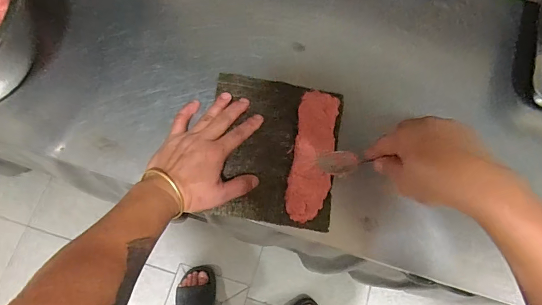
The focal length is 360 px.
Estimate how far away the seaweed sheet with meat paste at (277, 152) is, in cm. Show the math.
Edges: (269, 80), (270, 223)
Real size ≈ 19.9 cm
Size in the image = √((270 − 269)² + (223 − 80)²) = 143 px
Depth = focal length × real size ÷ size in the image = 360 × 19.9 ÷ 143 = 50.1 cm
